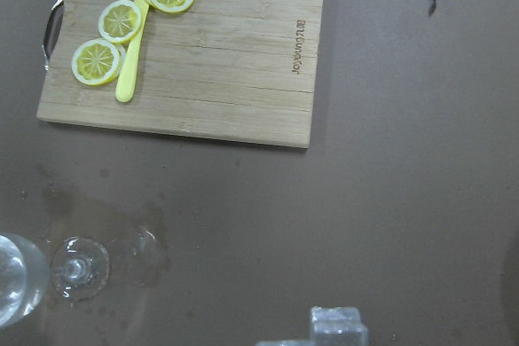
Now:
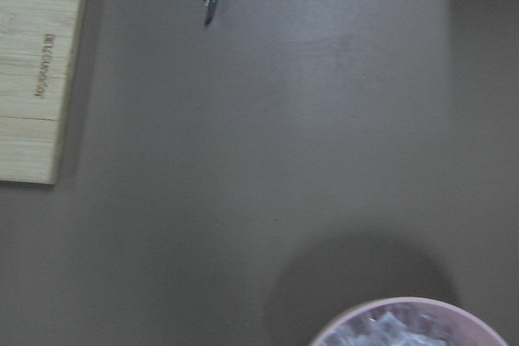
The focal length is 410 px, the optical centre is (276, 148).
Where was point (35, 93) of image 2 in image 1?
[292, 69]
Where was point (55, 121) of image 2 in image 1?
[310, 94]
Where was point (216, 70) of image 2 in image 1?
[443, 53]
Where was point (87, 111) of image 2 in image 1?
[330, 87]
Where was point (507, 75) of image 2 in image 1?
out of view
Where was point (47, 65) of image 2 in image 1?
[300, 46]
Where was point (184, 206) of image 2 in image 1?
[421, 171]
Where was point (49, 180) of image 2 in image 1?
[308, 144]
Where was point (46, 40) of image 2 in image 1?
[298, 25]
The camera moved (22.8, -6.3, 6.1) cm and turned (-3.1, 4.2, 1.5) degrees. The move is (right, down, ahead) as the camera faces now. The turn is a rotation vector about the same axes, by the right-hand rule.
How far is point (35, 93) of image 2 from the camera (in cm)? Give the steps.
Match in image 1: (292, 69)
Lens distortion: small
Corrected for the turn = (292, 69) rotated by (3.1, -4.2, -1.5) degrees = (260, 46)
Parallax in x = 260 - 35 = 225 px
Pixels from centre = 260 - 276 = -16 px
Depth = (focal length · move right - pixels from centre · move ahead) / parallax = (410 · 22.8 - (-16) · 6.1) / 225 = (9348 - (-97.6)) / 225 = 9445.6 / 225 = 42.0 cm
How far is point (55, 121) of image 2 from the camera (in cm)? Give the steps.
Match in image 1: (310, 94)
Lens distortion: small
Corrected for the turn = (310, 94) rotated by (3.1, -4.2, -1.5) degrees = (278, 71)
Parallax in x = 278 - 55 = 223 px
Pixels from centre = 278 - 276 = 2 px
Depth = (focal length · move right - pixels from centre · move ahead) / parallax = (410 · 22.8 - 2 · 6.1) / 223 = (9348 - 12.2) / 223 = 9335.8 / 223 = 41.9 cm
